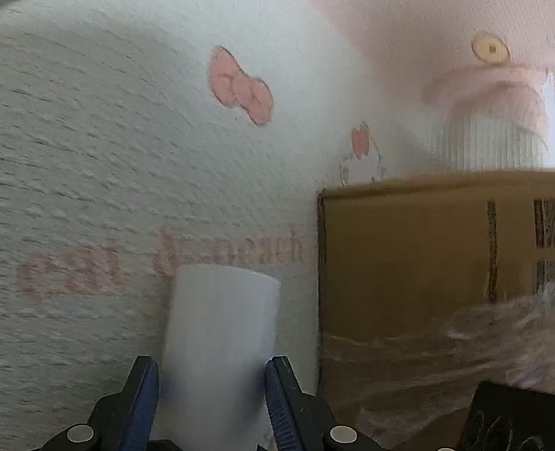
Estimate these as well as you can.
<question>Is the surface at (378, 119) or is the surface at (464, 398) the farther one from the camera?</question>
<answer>surface at (378, 119)</answer>
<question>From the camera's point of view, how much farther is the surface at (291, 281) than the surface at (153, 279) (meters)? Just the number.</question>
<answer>0.088</answer>
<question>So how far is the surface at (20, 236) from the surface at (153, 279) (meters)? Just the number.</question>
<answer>0.056</answer>
